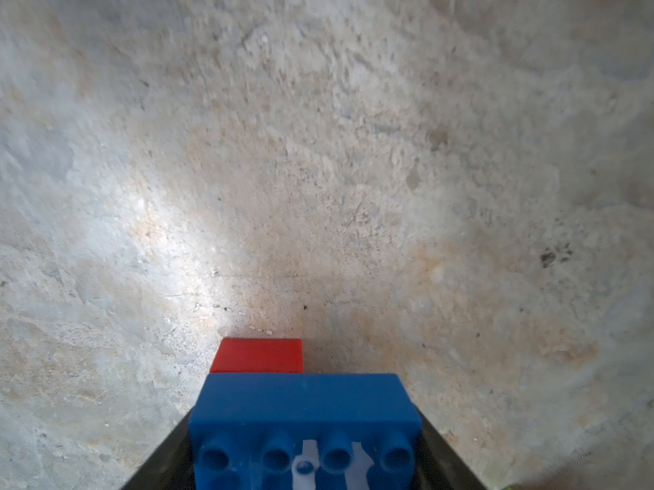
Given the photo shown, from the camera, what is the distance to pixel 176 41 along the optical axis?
82mm

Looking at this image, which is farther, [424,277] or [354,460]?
[424,277]

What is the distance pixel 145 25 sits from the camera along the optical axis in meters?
0.080

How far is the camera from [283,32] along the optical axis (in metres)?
0.086

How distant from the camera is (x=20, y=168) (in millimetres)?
83

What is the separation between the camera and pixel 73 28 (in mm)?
78

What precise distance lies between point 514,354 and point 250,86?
0.141 m

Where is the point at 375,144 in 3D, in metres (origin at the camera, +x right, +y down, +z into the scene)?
(0.016, -0.031, 0.097)

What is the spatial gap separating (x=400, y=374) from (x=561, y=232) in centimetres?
7.9

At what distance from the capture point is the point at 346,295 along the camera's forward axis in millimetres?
108

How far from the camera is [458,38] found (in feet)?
0.303

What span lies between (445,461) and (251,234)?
8.3cm

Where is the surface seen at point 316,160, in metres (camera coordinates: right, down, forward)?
(-0.004, -0.027, 0.095)

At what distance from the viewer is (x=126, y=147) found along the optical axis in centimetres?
8.6

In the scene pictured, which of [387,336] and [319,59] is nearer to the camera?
[319,59]

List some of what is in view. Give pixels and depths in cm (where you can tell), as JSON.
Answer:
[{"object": "red brick", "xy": [259, 355], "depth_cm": 9.9}, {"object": "blue brick", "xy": [300, 399]}]

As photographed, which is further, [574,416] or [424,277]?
[574,416]

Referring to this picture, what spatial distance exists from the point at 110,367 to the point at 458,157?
15.3 cm
